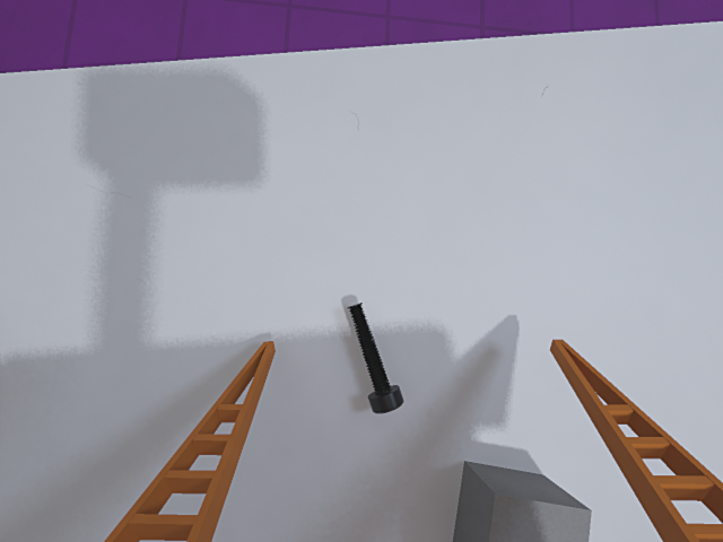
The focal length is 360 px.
Give me the range from the camera to the block.
(A) 29.8 cm
(B) 17.5 cm
(C) 10.3 cm
C
What forward distance along the tool axis separates the fingertips from point (5, 3)?
(A) 21.4 cm
(B) 6.9 cm
(C) 12.1 cm
B
Measure the sideways offset of the block from the jaws.
(A) left: 3.0 cm
(B) right: 3.0 cm
B
